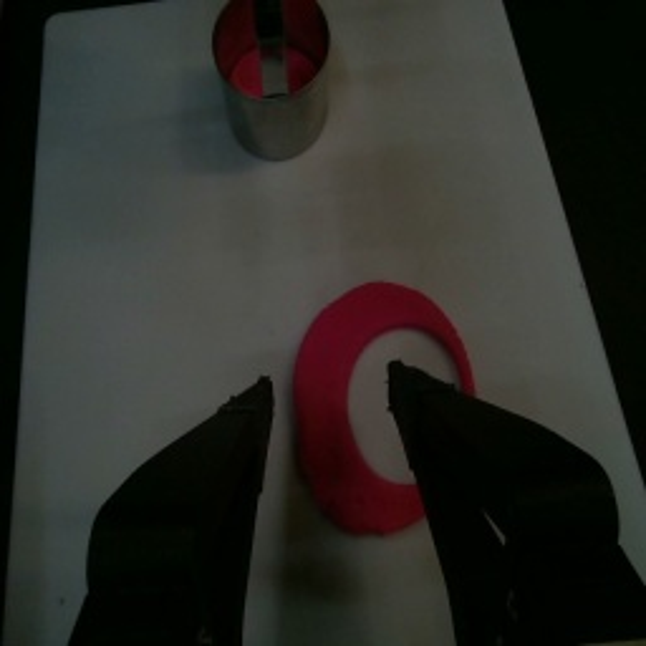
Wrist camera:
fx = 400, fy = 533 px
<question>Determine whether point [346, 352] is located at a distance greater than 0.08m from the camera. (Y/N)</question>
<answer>Y</answer>
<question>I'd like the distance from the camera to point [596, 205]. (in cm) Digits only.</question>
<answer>20.7</answer>
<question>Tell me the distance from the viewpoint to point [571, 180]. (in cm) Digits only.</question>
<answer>21.1</answer>
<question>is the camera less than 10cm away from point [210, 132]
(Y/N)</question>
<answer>N</answer>
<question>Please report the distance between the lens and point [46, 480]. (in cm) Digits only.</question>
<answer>17.9</answer>
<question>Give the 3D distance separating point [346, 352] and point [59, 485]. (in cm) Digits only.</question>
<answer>14.0</answer>
